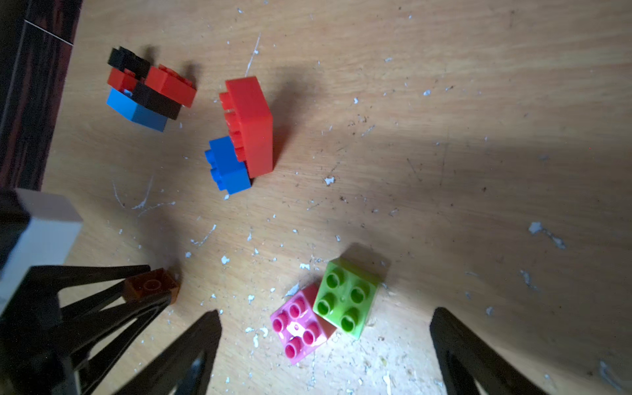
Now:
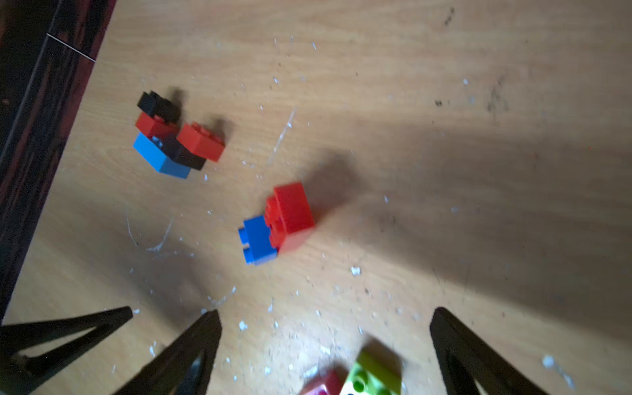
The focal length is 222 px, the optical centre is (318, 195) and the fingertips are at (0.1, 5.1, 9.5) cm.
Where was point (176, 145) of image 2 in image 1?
[144, 89]
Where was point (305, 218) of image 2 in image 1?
[262, 109]
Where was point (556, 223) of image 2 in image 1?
[538, 79]
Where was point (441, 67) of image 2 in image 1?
out of view
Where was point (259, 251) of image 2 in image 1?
[226, 169]
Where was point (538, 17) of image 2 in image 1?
out of view
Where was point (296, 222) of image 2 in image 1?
[251, 113]
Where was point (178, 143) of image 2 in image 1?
[145, 87]
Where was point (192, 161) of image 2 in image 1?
[164, 107]
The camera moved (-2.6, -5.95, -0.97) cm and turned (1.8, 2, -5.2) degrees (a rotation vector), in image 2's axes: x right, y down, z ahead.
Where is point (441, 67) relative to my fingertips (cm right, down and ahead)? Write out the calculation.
Same point in image 1: out of view, so can't triangulate
Depth ≈ 17.6 cm
Right of the camera ≈ 9.7 cm
Down from the camera ≈ -9.5 cm
From the fingertips = (right, down, depth) − fingertips = (9.7, -9.5, 17.6) − (0.1, 5.1, 9.5) = (9.6, -14.6, 8.1) cm
If I closed now, would that point be between the fingertips? no
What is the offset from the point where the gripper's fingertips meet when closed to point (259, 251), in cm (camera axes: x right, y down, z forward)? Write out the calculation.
Same point in image 1: (226, 169)
Lens distortion: small
Without the rotation = (226, 169) rotated by (-1.8, -2, 5.2) degrees = (220, 167)
Shift in y = 167 − 251 = -84 px
Pixels from centre = 167 − 195 = -28 px
Depth = (focal length × move down − pixels from centre × move ahead) ÷ shift = (222 × (-5.95) − (-28) × (-0.97)) ÷ (-84) = (-1320.9 − 27.16) ÷ (-84) = -1348.06 ÷ (-84) = 16.0 cm
Right of the camera ≈ -4.3 cm
Down from the camera ≈ 3.8 cm
From the fingertips = (right, down, depth) − fingertips = (-4.3, 3.8, 16.0) − (0.1, 5.1, 9.5) = (-4.4, -1.3, 6.5) cm
If I closed now, would that point be between the fingertips? no
